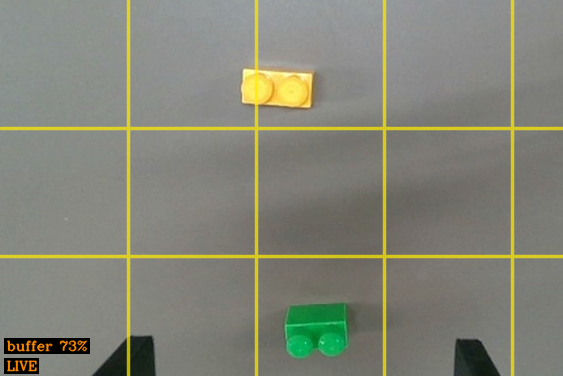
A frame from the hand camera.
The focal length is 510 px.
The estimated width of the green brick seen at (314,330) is 0.064 m.
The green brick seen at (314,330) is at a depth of 0.513 m.
